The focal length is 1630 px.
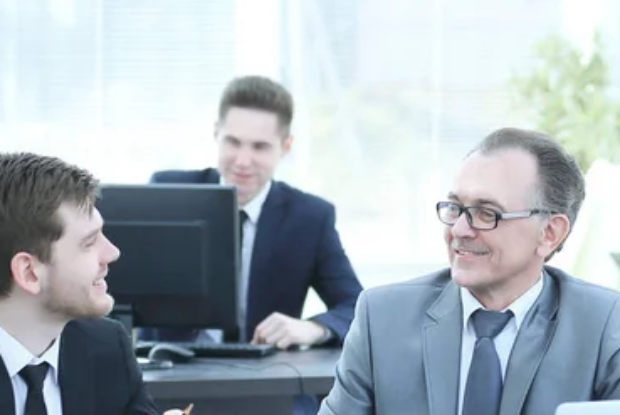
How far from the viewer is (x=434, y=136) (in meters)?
6.61

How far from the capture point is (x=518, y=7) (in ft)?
22.0

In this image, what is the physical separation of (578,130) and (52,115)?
205 centimetres

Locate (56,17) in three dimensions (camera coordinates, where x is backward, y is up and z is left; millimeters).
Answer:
(-6353, 735, 982)

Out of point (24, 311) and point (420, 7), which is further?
point (420, 7)

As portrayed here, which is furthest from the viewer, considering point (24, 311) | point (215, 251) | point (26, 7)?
point (26, 7)

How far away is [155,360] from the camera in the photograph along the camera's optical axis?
4.45 metres

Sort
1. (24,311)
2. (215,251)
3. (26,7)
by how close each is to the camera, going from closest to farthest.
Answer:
1. (24,311)
2. (215,251)
3. (26,7)

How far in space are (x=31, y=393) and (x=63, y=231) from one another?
0.29 metres

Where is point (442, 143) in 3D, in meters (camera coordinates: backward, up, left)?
(-6.62, 0.26, -0.54)

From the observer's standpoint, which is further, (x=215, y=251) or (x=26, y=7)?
(x=26, y=7)

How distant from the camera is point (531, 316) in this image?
307cm

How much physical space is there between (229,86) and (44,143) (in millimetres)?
1433

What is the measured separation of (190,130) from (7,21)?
818 millimetres

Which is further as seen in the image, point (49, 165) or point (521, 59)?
point (521, 59)

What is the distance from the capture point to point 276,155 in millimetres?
5111

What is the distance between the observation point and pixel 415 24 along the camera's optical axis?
21.7ft

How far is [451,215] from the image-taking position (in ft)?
10.1

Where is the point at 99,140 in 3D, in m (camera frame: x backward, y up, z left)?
(-6.40, 0.26, 0.82)

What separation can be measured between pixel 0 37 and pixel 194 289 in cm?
226

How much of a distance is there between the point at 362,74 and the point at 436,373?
3635 millimetres

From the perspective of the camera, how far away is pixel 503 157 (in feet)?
10.2

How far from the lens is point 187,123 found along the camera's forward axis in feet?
21.1
